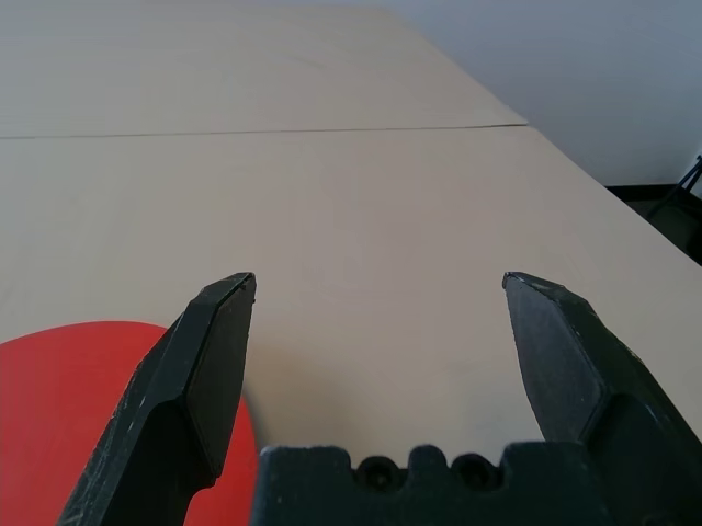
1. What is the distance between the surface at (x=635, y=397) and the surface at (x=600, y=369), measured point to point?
0.7 cm
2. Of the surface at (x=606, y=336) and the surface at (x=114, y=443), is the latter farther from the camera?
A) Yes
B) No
B
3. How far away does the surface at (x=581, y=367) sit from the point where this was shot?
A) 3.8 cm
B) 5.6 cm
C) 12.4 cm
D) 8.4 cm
D
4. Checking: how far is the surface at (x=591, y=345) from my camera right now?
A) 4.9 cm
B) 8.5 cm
B
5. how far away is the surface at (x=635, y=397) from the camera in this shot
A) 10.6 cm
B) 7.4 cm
B
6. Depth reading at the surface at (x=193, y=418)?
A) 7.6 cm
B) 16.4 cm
A
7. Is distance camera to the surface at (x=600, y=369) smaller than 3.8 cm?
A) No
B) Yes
A
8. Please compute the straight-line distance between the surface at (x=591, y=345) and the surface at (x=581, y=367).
0.5 cm
